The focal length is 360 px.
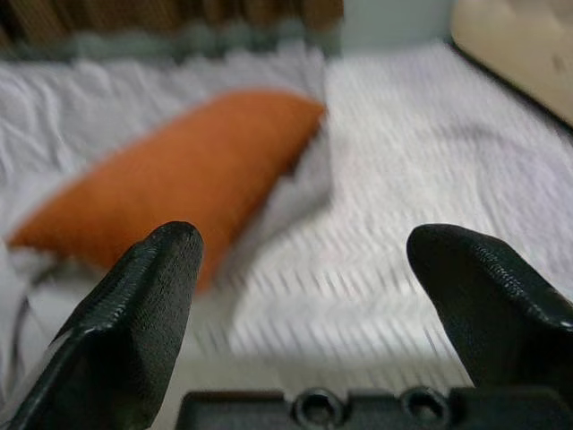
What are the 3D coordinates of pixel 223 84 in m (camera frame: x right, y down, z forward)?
(-0.160, -0.322, 0.911)

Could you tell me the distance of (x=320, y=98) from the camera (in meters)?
0.825

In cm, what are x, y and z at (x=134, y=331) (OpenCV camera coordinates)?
(-2.6, 2.0, 6.1)

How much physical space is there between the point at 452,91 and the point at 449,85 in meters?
0.038

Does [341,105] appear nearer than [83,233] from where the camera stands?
No

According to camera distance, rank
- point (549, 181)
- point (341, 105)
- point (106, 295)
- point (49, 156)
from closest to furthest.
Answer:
point (106, 295) < point (549, 181) < point (49, 156) < point (341, 105)

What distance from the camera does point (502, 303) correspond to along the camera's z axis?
66 mm

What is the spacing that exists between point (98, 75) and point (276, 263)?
85.7 centimetres

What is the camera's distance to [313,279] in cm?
44.0

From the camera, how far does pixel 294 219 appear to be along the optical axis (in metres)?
0.499

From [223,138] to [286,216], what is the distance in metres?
0.132

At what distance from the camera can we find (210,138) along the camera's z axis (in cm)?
45.6

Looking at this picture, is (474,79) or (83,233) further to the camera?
(474,79)

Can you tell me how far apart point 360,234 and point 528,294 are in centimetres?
43.3

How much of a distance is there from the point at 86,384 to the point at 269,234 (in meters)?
0.423

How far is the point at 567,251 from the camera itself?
44.1cm

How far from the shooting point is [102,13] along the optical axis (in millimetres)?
987

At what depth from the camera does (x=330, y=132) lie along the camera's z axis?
737mm

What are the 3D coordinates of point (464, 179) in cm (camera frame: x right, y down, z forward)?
(27.8, -5.0, 56.1)

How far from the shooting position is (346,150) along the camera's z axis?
67.1 centimetres

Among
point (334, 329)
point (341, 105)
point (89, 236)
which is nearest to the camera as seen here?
point (89, 236)

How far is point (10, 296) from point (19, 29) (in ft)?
3.263

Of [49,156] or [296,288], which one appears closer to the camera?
[296,288]
